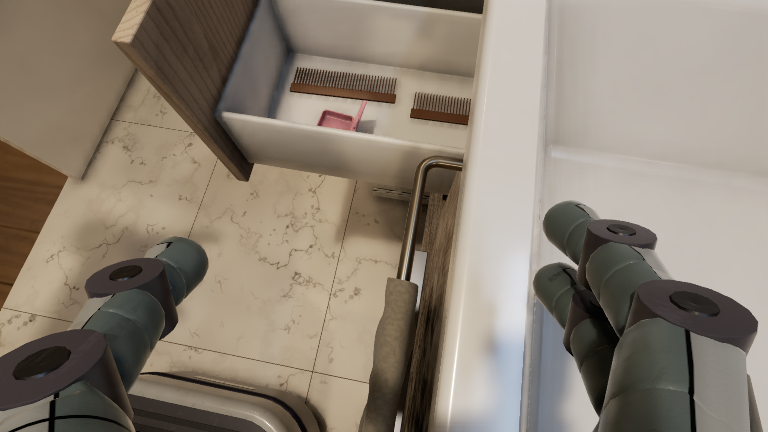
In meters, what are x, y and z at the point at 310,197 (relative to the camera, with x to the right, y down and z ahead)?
(-0.213, -0.054, 1.095)

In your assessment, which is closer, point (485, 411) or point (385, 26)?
point (485, 411)

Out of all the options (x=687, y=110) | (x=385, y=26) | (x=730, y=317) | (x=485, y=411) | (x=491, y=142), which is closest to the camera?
(x=730, y=317)

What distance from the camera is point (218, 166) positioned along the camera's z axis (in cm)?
113.3

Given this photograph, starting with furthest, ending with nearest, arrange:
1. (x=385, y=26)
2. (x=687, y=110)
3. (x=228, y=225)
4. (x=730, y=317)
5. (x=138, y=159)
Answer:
(x=138, y=159) > (x=228, y=225) > (x=385, y=26) > (x=687, y=110) > (x=730, y=317)

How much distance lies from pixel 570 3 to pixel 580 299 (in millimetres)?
233

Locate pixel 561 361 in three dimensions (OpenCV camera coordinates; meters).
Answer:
(0.121, 0.100, 0.258)

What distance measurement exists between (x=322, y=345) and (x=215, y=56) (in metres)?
0.75

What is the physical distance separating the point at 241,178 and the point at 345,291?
563 mm

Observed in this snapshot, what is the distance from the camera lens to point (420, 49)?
50.4cm

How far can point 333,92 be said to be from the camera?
1.729 feet

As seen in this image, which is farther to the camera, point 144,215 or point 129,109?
point 129,109

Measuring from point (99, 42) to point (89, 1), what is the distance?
0.344 ft

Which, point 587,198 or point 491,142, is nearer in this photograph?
point 491,142

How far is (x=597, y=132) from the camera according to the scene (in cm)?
29.6

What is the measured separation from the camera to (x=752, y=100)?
0.27 m

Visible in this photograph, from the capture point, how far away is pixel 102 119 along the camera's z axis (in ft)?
3.79

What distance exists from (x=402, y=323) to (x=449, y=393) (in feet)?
0.22

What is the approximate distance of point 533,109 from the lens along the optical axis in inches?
8.44

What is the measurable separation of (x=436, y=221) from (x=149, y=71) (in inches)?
14.89

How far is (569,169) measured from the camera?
0.997 ft

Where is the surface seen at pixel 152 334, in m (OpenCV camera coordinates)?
(-0.057, 0.029, 0.092)

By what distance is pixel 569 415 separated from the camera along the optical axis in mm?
247
